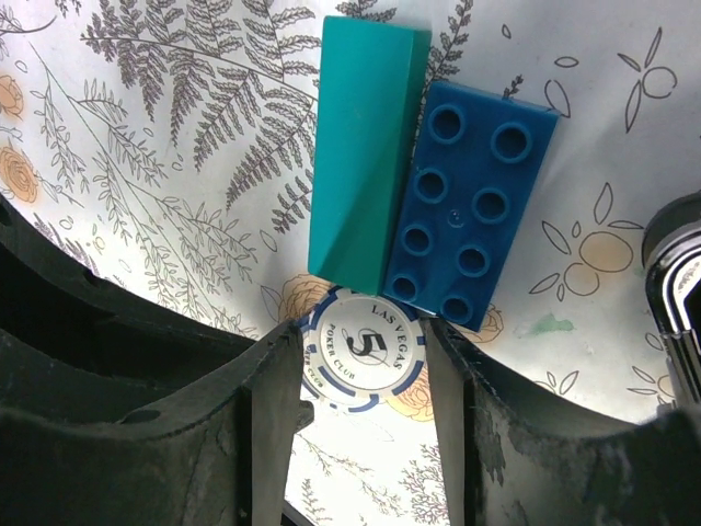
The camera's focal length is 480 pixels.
<question>How far is the teal brick at pixel (364,153) located from the blue brick at pixel (468,203) in centimetres? Spell it out.</question>
<answer>three centimetres</answer>
<question>What is the distance between the camera and the blue-white poker chip at pixel (364,349) in centimetres? Spell it out.</question>
<answer>sixteen centimetres</answer>
<question>I want to know how far the blue brick at pixel (468,203) is from the camera. I need it in centimetres. Spell it out.</question>
<answer>thirteen centimetres</answer>
<question>How far back from the lens is the teal brick at pixel (364,153) in centimetres? Spell it out.</question>
<answer>thirteen centimetres</answer>
<question>Is the distance from the camera to the surface at (301,134) greater than the distance to the surface at (443,111)?</question>
<answer>yep</answer>
<question>Which one is closer up, the surface at (477,456) or the surface at (275,67)?</question>
<answer>the surface at (477,456)</answer>
